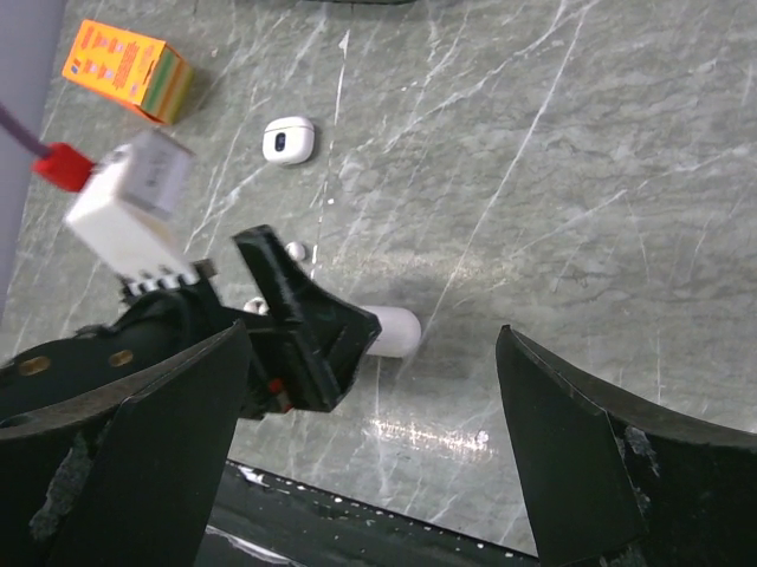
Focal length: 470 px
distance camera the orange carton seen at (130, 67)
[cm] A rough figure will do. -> Maybe 48 cm.
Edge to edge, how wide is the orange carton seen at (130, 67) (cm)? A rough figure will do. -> About 7 cm, judging by the image.
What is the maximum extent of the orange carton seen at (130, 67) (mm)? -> I'd say 138 mm.
